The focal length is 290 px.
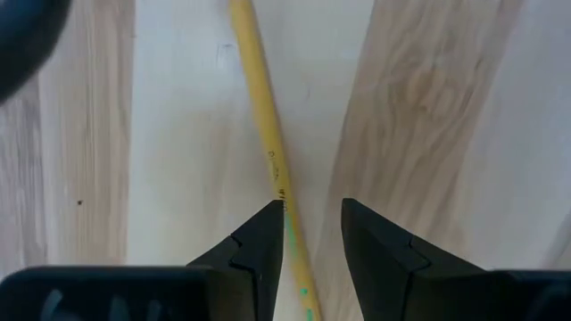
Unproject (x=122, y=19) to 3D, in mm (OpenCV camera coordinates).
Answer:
(-65, -57, 112)

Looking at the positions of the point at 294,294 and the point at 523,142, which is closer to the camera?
the point at 523,142

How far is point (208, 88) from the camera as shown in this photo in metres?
0.12

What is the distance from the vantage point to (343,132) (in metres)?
0.11

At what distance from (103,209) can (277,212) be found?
9.8 cm

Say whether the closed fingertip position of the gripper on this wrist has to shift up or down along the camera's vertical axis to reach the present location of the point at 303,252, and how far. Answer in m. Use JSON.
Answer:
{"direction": "down", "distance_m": 0.020}

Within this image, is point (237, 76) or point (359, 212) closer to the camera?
point (359, 212)

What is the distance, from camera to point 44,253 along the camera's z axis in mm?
153

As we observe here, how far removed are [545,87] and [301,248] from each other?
0.11 m

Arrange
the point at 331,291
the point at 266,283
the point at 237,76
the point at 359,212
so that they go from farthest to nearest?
the point at 331,291 > the point at 237,76 > the point at 359,212 > the point at 266,283

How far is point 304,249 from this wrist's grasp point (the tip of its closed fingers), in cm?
2.7

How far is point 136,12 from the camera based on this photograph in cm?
11.1

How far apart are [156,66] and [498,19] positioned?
12.4cm

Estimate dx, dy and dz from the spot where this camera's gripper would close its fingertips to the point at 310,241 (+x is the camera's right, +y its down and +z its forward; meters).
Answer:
(0.000, 0.015, 0.018)

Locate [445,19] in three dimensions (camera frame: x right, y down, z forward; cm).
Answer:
(5.3, -4.9, 9.7)

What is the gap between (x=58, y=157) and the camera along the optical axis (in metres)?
0.14

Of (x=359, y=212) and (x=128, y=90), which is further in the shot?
(x=128, y=90)

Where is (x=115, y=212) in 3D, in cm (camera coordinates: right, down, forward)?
(-8.3, 2.4, 13.9)

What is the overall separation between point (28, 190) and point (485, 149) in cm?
20.7

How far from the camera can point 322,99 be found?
11.0cm

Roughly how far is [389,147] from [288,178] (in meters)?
0.04

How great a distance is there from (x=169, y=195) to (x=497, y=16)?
143 mm

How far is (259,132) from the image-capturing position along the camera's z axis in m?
0.12

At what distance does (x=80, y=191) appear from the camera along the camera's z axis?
5.45 inches

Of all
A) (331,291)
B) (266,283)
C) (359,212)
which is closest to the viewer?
(266,283)

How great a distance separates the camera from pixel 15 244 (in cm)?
15.4

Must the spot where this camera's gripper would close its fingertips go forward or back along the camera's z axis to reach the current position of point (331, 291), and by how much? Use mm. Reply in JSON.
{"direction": "forward", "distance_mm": 24}
